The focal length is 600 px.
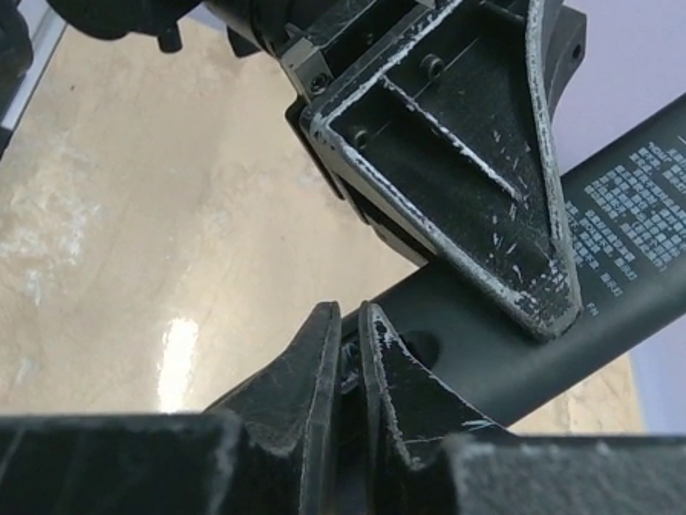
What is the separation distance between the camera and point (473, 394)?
14.1 cm

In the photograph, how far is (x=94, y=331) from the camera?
17.67 inches

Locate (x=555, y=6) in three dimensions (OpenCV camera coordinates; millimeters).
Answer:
(61, -71, 168)

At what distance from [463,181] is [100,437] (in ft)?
0.433

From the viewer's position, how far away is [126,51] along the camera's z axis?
57.9 cm

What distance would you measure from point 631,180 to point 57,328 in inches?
16.03

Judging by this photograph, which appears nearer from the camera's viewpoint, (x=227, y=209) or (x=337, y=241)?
(x=227, y=209)

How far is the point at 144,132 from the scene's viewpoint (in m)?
0.547

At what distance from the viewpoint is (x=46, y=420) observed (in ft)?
0.115

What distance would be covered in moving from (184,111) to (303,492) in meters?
0.568

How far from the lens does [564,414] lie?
24.95 inches

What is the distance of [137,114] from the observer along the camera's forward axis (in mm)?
552

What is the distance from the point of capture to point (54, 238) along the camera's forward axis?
466 millimetres

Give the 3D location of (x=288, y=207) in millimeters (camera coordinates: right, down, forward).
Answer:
(-53, -48, 586)

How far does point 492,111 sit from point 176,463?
0.146 m

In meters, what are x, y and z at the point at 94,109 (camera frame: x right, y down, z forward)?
(-0.221, -0.131, 0.533)

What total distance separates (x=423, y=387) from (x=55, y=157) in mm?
486

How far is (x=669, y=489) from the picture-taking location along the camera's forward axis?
0.103 feet

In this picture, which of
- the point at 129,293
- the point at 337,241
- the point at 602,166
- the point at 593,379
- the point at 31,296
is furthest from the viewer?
the point at 593,379

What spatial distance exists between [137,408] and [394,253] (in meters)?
0.296

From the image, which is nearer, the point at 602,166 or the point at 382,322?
the point at 382,322

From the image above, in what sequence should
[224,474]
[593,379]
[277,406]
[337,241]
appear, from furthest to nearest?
[593,379] → [337,241] → [277,406] → [224,474]

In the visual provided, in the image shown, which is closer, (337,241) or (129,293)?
(129,293)
